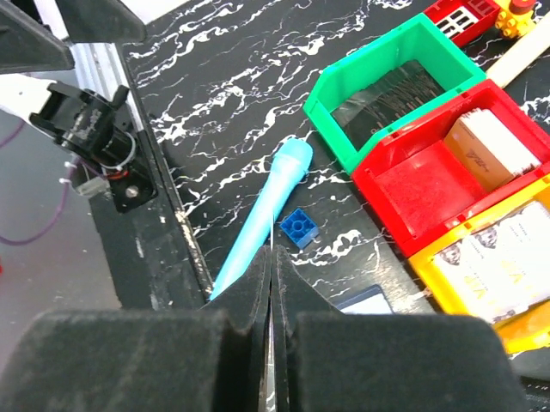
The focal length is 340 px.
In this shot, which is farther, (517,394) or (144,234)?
(144,234)

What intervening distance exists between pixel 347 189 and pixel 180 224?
0.24m

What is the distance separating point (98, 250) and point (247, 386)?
20.53 inches

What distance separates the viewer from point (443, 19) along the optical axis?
1.584 feet

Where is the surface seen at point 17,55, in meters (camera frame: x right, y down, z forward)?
(-0.154, -0.092, 0.199)

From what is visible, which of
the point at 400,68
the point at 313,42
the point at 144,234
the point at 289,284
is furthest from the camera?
the point at 313,42

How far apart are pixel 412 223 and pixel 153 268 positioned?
355 millimetres

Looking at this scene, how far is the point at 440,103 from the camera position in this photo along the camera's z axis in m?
0.37

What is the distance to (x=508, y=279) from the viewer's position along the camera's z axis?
1.172 ft

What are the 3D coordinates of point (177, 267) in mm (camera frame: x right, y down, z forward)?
(-137, 81, 471)

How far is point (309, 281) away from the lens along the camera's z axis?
0.42 meters

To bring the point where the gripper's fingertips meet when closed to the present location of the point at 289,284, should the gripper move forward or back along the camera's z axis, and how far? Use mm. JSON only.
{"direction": "back", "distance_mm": 52}

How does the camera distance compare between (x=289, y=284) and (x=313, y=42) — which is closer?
(x=289, y=284)

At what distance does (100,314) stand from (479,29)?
0.58 m

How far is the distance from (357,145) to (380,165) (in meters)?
0.05

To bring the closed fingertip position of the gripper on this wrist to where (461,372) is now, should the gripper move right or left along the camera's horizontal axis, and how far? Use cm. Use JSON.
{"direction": "right", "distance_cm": 1.8}

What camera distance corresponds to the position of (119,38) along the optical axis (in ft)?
0.87

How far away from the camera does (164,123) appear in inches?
21.62

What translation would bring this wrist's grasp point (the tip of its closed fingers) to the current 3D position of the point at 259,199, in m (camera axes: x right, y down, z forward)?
(-0.018, -0.033, 0.287)

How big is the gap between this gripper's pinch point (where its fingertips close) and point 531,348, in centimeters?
28.1

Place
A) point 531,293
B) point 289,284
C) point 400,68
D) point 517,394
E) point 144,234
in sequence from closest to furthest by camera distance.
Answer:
point 517,394 → point 289,284 → point 531,293 → point 400,68 → point 144,234

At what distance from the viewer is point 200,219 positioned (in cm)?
48.3

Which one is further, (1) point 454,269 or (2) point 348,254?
(2) point 348,254

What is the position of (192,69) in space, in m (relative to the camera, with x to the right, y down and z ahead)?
(-0.140, -0.238, 0.571)

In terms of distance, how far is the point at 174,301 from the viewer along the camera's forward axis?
45.7cm

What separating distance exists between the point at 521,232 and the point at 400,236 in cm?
12.8

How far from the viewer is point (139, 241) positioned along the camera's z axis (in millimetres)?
494
